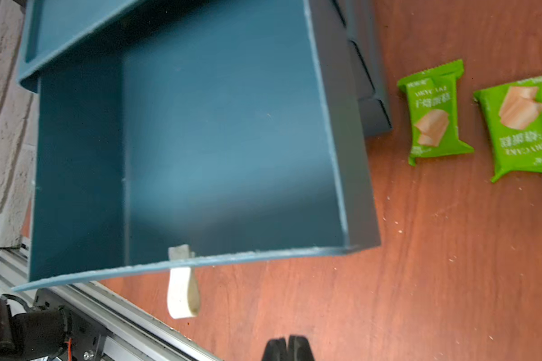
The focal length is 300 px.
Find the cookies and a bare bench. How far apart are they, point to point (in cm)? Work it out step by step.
Cookies: at (527, 125), depth ≈ 22.6 cm
Bare bench: at (480, 317), depth ≈ 23.6 cm
Gap in the image plane ≈ 14.0 cm
Depth gap = 23.6 - 22.6 = 1.0 cm
Straight-line distance = sqrt(gap in the image plane^2 + depth gap^2) = sqrt(14.0^2 + 1.0^2) = 14.0 cm
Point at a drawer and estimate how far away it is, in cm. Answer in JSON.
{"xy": [81, 164], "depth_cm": 19.8}
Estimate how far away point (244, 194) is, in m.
0.171
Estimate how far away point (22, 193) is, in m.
0.638
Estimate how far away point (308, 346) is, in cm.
8.7
